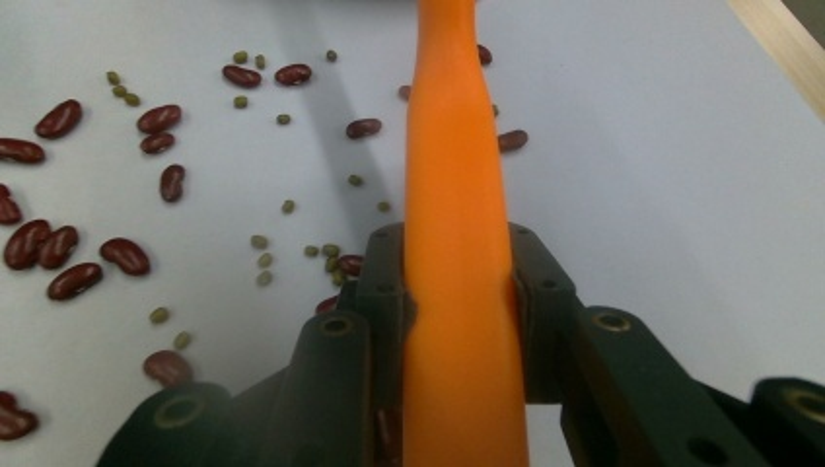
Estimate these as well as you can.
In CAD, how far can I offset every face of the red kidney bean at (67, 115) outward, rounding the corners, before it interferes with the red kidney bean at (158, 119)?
2.0 cm

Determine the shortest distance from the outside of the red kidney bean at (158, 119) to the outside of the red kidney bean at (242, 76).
2.3 cm

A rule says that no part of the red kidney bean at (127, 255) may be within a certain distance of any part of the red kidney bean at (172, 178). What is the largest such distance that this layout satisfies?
1.8 cm

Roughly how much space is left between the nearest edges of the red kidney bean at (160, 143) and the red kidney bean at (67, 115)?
2.4 cm

